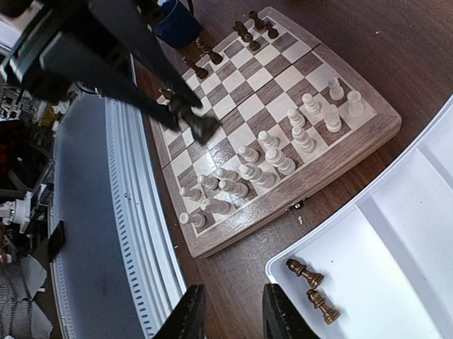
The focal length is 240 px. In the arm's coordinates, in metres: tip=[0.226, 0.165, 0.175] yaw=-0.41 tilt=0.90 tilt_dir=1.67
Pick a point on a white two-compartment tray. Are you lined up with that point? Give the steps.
White two-compartment tray: at (383, 251)
Spot straight below the gripper: (317, 264)
Offset right in the picture: about 0.069 m
Offset up in the picture: about 0.006 m
Picture right, in the arm's axes = (cos(yaw), sin(yaw)) = (cos(-0.41), sin(-0.41)) = (0.917, -0.399)
Picture up, in the arm's axes = (-sin(yaw), cos(yaw)) = (0.399, 0.917)
Move = offset right * picture right + offset up * picture up = 0.069 * (0.917, -0.399) + 0.006 * (0.399, 0.917) = (0.066, -0.022) m
Goal = tip + move = (0.226, 0.165) + (0.066, -0.022) = (0.292, 0.143) m
Length of the move = sqrt(0.066^2 + (-0.022)^2) = 0.070 m
Lined up (within 0.02 m)? 0.070 >= 0.02, so no
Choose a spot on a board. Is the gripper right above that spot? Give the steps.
Board: at (249, 91)
Spot straight below the gripper: (317, 264)
Offset right in the picture: about -0.057 m
Offset up in the picture: about 0.216 m
Picture right, in the arm's axes = (cos(yaw), sin(yaw)) = (cos(-0.41), sin(-0.41)) = (0.917, -0.399)
Picture up, in the arm's axes = (-sin(yaw), cos(yaw)) = (0.399, 0.917)
Move = offset right * picture right + offset up * picture up = -0.057 * (0.917, -0.399) + 0.216 * (0.399, 0.917) = (0.034, 0.221) m
Goal = tip + move = (0.226, 0.165) + (0.034, 0.221) = (0.260, 0.386) m
Length of the move = sqrt(0.034^2 + 0.221^2) = 0.224 m
Lined up (within 0.02 m)? 0.224 >= 0.02, so no
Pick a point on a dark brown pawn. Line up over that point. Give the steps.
Dark brown pawn: at (202, 73)
Spot straight below the gripper: (317, 264)
Offset right in the picture: about -0.133 m
Offset up in the picture: about 0.280 m
Picture right, in the arm's axes = (cos(yaw), sin(yaw)) = (cos(-0.41), sin(-0.41)) = (0.917, -0.399)
Picture up, in the arm's axes = (-sin(yaw), cos(yaw)) = (0.399, 0.917)
Move = offset right * picture right + offset up * picture up = -0.133 * (0.917, -0.399) + 0.280 * (0.399, 0.917) = (-0.010, 0.310) m
Goal = tip + move = (0.226, 0.165) + (-0.010, 0.310) = (0.216, 0.475) m
Length of the move = sqrt((-0.010)^2 + 0.310^2) = 0.310 m
Lined up before moving (within 0.02 m)? 0.310 >= 0.02, so no
